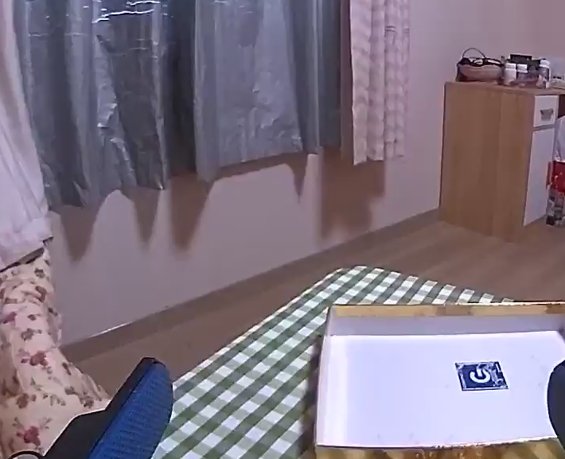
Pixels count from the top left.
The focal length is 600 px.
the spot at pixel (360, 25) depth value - 52.2 inches
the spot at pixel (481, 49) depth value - 69.0 inches
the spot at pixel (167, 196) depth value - 51.9 inches
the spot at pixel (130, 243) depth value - 51.1 inches
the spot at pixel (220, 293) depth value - 57.3 inches
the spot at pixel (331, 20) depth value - 54.1 inches
